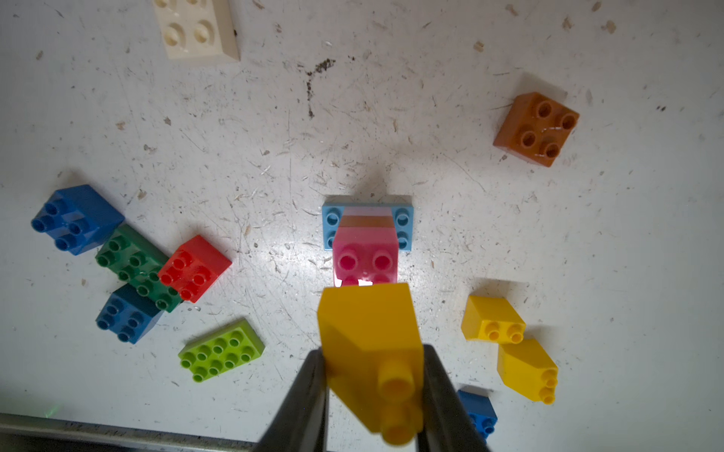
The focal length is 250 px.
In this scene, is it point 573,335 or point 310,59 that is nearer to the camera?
point 310,59

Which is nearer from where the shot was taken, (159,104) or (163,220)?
(159,104)

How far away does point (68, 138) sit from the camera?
0.558ft

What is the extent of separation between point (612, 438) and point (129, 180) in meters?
0.49

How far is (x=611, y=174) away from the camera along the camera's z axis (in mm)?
182

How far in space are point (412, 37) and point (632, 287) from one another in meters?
0.25

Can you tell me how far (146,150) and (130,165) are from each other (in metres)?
0.02

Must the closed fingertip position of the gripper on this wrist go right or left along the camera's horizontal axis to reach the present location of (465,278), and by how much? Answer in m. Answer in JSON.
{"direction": "right", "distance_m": 0.079}

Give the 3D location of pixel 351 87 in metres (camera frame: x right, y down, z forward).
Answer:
(-0.010, -0.081, 0.165)

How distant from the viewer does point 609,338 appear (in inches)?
8.71

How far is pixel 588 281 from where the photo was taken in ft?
0.67

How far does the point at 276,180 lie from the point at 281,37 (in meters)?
0.08

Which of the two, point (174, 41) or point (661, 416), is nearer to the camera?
point (174, 41)

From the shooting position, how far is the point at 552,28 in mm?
159

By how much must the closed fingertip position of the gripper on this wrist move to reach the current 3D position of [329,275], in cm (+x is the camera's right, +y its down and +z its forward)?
(-3.1, -1.1, 10.7)

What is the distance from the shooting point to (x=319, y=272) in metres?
0.20

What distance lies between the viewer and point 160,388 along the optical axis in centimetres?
23.0

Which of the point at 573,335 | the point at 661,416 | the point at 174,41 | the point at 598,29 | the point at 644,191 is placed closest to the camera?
the point at 174,41

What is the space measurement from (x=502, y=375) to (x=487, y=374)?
1.6 centimetres

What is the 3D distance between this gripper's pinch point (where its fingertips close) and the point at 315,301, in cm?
12.2

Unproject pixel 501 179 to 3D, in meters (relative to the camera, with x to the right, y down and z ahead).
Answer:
(0.095, -0.027, 0.180)

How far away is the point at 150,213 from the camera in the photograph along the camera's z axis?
18.6 centimetres

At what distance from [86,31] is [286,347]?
0.24 m

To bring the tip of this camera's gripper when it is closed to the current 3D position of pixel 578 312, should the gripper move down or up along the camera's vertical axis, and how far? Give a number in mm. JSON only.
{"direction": "down", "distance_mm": 21}

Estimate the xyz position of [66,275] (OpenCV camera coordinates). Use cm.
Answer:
(-23.6, 4.0, 19.9)

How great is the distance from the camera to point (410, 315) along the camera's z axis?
10.8 cm

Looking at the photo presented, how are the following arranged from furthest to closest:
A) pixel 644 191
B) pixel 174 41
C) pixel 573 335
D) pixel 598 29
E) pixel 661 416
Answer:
pixel 661 416, pixel 573 335, pixel 644 191, pixel 598 29, pixel 174 41
